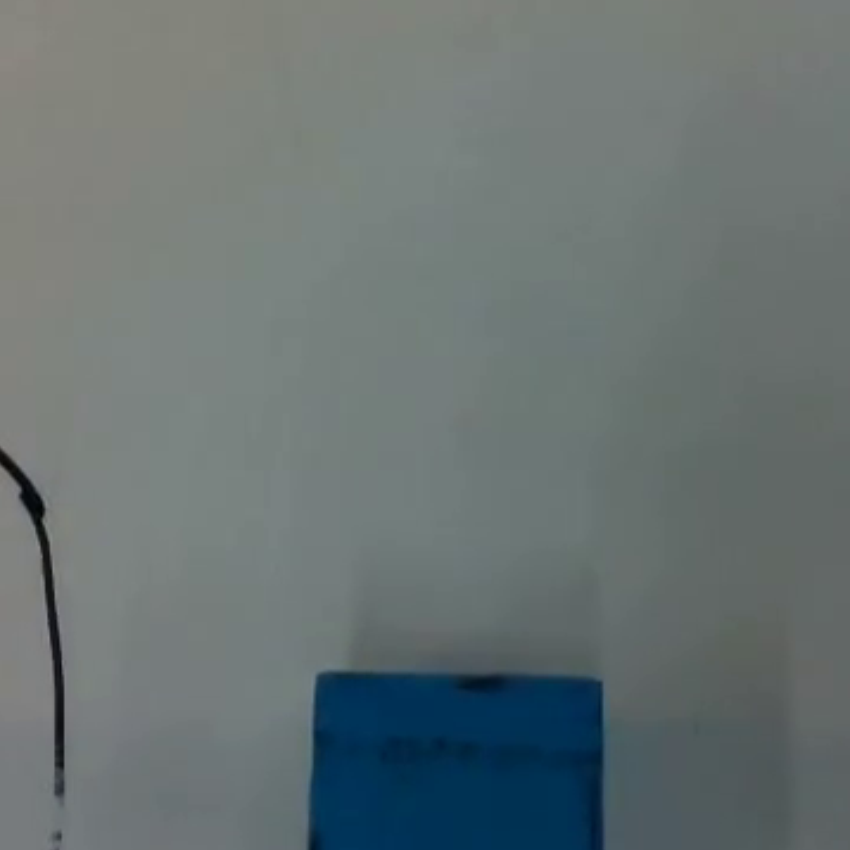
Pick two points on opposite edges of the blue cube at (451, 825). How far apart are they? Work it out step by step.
Physical size ≈ 5.0 cm
Edge pixels: (309, 821), (601, 830)
Apparent size = √((601 − 309)² + (830 − 821)²) = 292 px
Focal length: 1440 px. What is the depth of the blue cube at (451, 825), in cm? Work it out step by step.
Distance from the camera = focal length × physical size ÷ apparent size = 1440 × 5.0 ÷ 292 = 24.7 cm
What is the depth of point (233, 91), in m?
0.344
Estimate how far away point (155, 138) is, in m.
0.342
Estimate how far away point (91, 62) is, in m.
0.349
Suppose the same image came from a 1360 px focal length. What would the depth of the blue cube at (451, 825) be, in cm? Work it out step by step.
Distance from the camera = focal length × physical size ÷ apparent size = 1360 × 5.0 ÷ 292 = 23.3 cm
